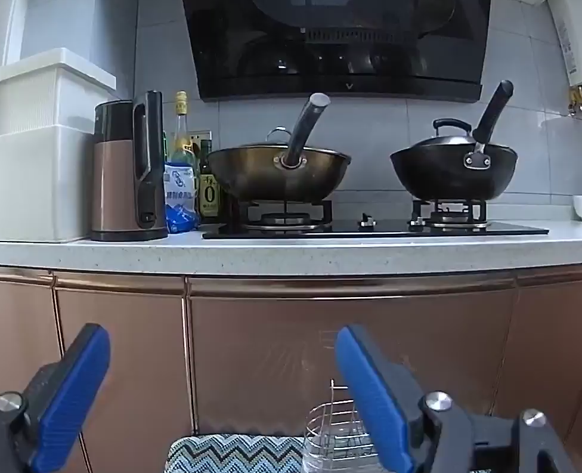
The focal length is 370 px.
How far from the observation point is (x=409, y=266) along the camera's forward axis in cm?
54.0

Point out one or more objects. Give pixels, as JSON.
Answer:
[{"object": "wire utensil holder", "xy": [339, 463]}]

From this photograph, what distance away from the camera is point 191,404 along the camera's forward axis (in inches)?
22.70

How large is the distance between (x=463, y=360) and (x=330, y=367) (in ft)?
0.795

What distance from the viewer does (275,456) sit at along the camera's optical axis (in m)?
0.518

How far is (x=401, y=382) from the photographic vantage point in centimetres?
9.0

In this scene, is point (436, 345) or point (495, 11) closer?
point (436, 345)

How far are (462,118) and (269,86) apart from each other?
64.2 centimetres

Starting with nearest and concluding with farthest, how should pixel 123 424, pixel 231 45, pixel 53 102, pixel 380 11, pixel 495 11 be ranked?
pixel 53 102 < pixel 123 424 < pixel 380 11 < pixel 231 45 < pixel 495 11

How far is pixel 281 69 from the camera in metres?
0.987

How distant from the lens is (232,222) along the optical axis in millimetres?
968

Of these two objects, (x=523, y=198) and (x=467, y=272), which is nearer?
(x=467, y=272)

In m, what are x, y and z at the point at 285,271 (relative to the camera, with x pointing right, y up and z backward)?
(-0.008, -0.051, -0.541)

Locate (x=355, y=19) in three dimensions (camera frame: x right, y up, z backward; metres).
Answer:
(0.180, 0.526, -0.783)

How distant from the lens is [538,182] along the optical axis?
1.104 m

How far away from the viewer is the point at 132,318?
21.98 inches

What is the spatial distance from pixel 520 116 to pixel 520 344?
89.2cm

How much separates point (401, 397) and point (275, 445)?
56.0cm
